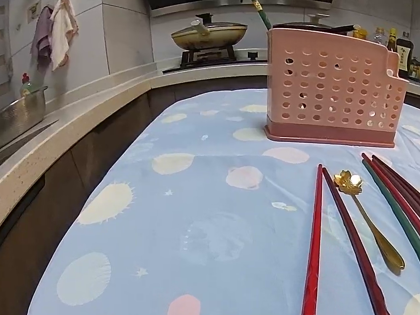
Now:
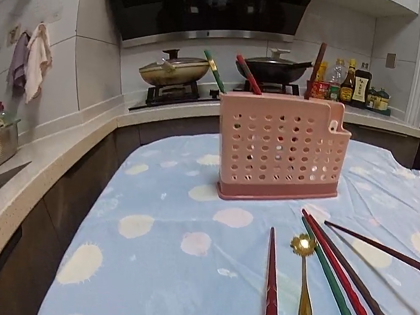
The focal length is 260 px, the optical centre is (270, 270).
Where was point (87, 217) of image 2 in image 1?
[118, 161]
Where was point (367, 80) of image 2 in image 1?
[409, 49]
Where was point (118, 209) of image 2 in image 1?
[153, 150]
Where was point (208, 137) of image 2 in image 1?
[250, 91]
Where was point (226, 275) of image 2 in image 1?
[282, 208]
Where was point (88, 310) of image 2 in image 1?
[109, 249]
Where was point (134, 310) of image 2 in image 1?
[166, 246]
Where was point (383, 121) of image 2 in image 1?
out of view
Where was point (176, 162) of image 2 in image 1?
[217, 110]
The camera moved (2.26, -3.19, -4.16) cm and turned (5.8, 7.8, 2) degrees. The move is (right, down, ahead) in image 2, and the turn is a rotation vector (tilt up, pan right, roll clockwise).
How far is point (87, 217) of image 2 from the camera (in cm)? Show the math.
In image 1: (118, 161)
Lens distortion: too large to triangulate
Depth by eye ≈ 29.6 cm
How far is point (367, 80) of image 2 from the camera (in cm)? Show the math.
In image 1: (409, 49)
Lens distortion: too large to triangulate
Depth by eye ≈ 99.2 cm
